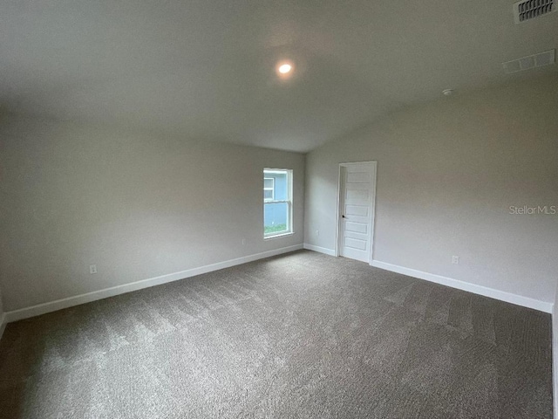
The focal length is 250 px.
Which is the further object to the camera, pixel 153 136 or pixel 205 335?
pixel 153 136

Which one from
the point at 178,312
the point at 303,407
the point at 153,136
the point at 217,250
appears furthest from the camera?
the point at 217,250

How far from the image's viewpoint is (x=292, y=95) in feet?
10.4

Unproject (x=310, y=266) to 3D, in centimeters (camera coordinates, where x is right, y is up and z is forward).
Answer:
(60, -108, 466)

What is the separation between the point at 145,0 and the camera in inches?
61.7

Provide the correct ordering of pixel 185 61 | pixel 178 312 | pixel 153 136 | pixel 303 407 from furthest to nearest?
1. pixel 153 136
2. pixel 178 312
3. pixel 185 61
4. pixel 303 407

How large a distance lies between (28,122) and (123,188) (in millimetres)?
1137

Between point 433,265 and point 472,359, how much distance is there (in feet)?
6.54

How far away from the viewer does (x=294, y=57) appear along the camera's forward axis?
8.15 feet

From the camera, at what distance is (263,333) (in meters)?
2.55

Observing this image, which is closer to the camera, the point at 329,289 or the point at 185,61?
the point at 185,61

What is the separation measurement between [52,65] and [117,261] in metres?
2.41

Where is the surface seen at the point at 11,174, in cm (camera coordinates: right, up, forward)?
(-292, 39, 268)

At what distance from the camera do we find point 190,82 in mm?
2590

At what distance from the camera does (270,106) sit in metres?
3.35

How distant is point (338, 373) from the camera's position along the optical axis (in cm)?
201

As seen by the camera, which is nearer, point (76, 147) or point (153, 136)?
point (76, 147)

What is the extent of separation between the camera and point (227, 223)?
4566 millimetres

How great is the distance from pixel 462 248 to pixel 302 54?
11.5 feet

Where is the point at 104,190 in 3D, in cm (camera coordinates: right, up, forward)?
(-231, 25, 325)

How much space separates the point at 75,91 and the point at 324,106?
9.61ft

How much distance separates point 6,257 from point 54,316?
0.84 meters

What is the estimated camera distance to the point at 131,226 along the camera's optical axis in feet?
11.5
